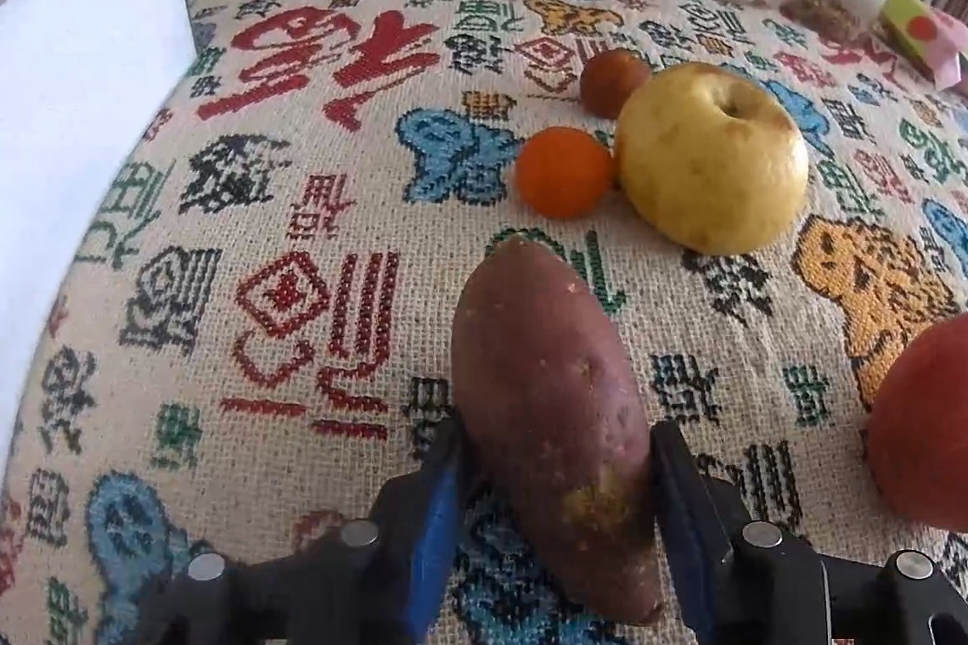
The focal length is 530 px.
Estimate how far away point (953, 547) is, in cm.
12.3
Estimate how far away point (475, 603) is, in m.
0.106
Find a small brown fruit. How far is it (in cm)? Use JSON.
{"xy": [614, 83], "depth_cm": 20.4}
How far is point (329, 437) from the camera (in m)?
0.123
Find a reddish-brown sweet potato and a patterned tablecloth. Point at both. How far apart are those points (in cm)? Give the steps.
Reddish-brown sweet potato: at (554, 410), depth: about 10.2 cm
Patterned tablecloth: at (291, 215), depth: about 16.3 cm
Difference in the image plane: about 10.4 cm
Depth difference = 16.3 - 10.2 = 6.1 cm
Distance = sqrt(difference in the image plane^2 + depth difference^2) = sqrt(10.4^2 + 6.1^2) = 12.1 cm
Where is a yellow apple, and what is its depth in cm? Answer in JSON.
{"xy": [711, 159], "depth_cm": 14.5}
